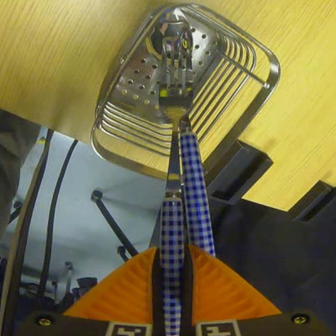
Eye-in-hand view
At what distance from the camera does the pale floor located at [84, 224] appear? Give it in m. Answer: 1.212 meters.
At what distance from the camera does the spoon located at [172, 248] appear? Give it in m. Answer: 0.133 meters.
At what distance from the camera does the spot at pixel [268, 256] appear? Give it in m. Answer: 0.613 meters.
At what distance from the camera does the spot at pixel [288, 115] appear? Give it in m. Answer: 0.265 meters.
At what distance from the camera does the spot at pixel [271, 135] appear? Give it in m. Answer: 0.281 meters.
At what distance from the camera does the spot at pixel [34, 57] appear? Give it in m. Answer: 0.194 meters.
